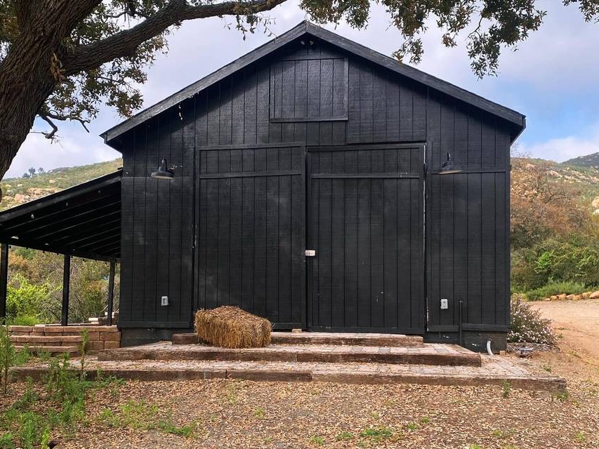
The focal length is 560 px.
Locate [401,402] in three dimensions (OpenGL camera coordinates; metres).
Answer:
(0.97, -1.71, -5.42)

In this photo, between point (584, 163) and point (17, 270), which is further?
point (584, 163)

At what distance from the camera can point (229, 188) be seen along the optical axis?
8.87 m

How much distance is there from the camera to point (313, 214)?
8694mm

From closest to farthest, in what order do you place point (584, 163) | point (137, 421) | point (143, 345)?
point (137, 421)
point (143, 345)
point (584, 163)

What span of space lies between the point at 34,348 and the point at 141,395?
3.63m

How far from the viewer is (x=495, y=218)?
8.27m

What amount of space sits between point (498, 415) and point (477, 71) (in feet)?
21.4

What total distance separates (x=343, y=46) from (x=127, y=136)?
12.2ft

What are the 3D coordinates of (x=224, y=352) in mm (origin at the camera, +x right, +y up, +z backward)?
(-946, -1612, -7068)

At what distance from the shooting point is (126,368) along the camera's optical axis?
21.5 ft

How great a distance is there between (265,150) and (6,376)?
4794 millimetres

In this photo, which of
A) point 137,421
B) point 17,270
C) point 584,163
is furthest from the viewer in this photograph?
point 584,163

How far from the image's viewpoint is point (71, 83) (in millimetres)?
11352

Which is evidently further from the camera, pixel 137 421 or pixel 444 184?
pixel 444 184

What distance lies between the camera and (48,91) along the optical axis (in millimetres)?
4920

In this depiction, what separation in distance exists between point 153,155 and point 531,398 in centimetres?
645

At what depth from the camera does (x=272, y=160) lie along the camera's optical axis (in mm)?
8813

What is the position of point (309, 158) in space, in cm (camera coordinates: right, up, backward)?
(15, 103, -875)

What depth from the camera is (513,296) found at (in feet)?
60.6

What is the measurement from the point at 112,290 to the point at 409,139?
8362mm

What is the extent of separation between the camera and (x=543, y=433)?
4.71 metres
